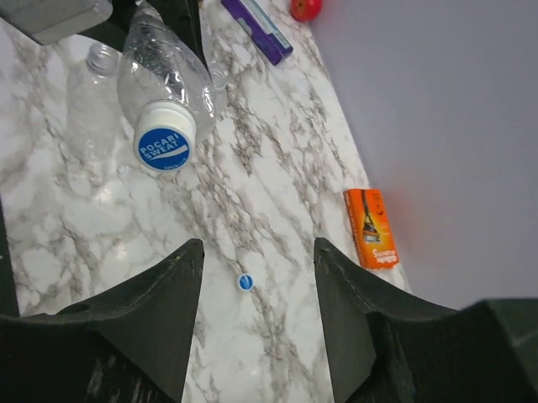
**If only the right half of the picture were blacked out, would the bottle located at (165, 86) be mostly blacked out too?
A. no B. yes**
A. no

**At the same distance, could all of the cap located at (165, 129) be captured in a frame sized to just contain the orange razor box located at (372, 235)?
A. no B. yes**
B. yes

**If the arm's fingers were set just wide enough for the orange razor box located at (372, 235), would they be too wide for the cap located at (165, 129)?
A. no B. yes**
B. yes

